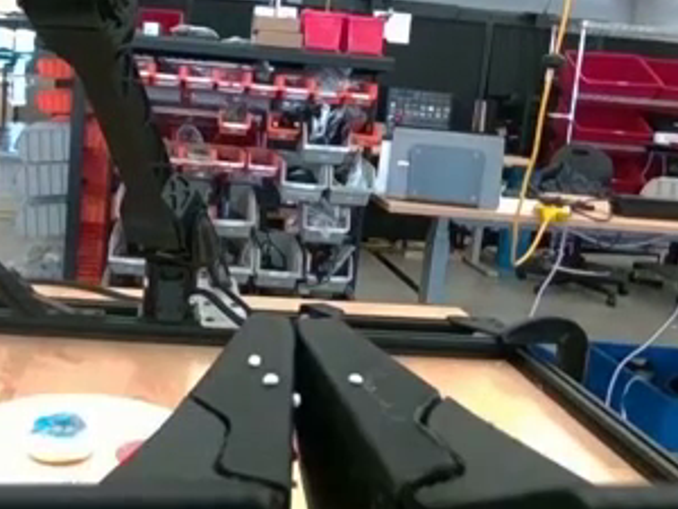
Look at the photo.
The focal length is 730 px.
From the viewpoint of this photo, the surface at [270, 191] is 259.3 centimeters away.
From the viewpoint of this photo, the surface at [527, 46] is 459.3 centimeters away.
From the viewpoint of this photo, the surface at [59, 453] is 48.0 centimeters away.
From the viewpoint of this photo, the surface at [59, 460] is 47.7 centimeters away.
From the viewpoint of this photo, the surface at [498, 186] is 256.9 centimeters away.
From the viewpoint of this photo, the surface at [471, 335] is 86.8 centimeters away.
